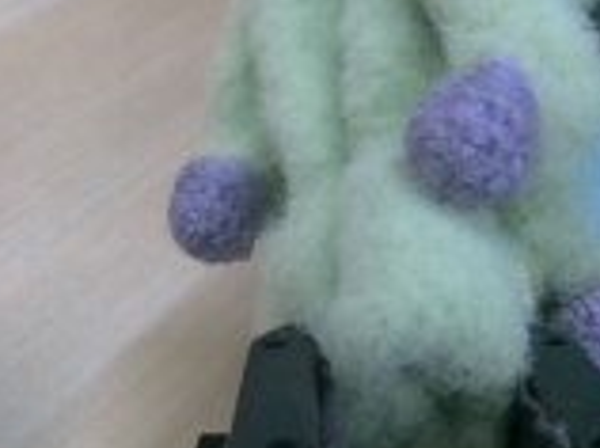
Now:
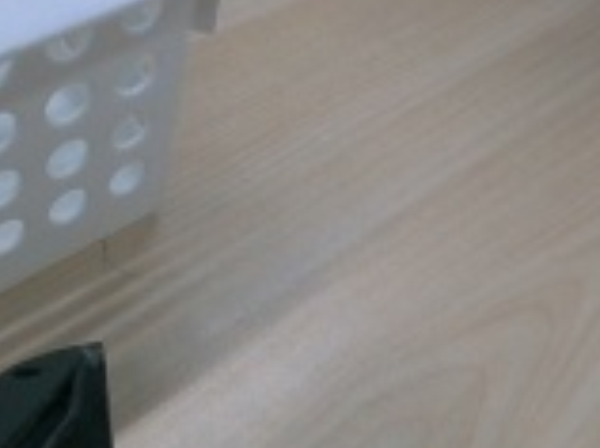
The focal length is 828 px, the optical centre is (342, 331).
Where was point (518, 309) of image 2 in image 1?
out of view
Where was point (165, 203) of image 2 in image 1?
out of view
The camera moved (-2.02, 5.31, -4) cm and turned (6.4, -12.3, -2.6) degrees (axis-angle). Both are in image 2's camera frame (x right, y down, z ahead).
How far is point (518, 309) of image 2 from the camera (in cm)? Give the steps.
Match in image 1: out of view, so can't triangulate
Estimated depth ≈ 21.9 cm
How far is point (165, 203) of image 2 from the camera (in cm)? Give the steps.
Match in image 1: out of view, so can't triangulate
Estimated depth ≈ 21.0 cm
